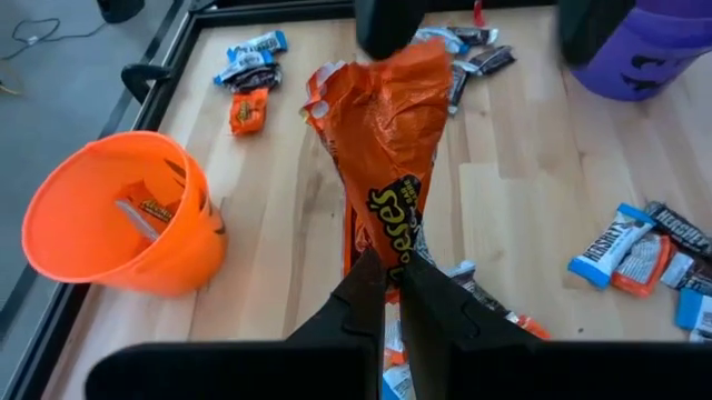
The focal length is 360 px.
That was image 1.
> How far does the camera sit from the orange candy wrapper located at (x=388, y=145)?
90 mm
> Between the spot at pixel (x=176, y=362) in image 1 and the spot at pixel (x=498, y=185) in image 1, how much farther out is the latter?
358 mm
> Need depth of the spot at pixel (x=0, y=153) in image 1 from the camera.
1748 mm
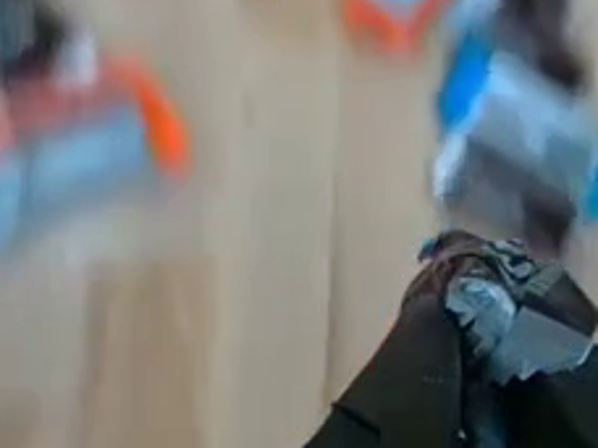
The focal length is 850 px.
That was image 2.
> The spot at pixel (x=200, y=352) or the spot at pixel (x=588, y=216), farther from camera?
The spot at pixel (x=588, y=216)
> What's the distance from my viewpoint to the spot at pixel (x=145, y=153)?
284 mm
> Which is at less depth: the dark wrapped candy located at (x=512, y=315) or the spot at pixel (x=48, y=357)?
The dark wrapped candy located at (x=512, y=315)
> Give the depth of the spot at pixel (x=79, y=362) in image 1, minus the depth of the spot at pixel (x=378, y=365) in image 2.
268 mm
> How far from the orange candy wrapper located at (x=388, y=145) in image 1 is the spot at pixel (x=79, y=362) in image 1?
426 mm
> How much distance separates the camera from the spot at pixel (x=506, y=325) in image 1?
64 mm
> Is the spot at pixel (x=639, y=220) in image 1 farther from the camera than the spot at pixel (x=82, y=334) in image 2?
Yes
